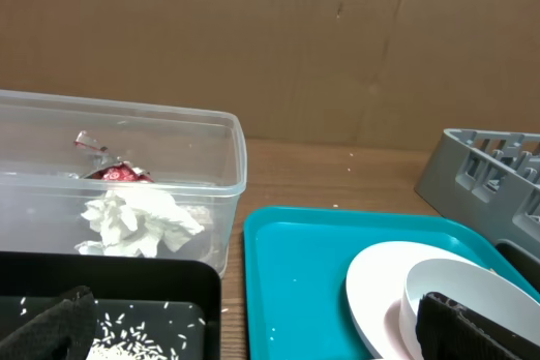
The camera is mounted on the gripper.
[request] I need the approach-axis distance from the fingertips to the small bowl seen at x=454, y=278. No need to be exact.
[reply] 17 cm.
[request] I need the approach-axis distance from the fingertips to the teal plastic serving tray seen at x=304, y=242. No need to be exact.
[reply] 24 cm.
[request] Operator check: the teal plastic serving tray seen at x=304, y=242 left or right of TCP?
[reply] Right.
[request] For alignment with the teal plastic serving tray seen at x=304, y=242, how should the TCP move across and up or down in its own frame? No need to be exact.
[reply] 5 cm to the right / 15 cm down.
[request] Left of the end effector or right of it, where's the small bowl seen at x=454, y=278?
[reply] Right.
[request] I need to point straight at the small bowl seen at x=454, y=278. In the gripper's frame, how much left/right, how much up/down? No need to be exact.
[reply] 18 cm to the right / 14 cm down.
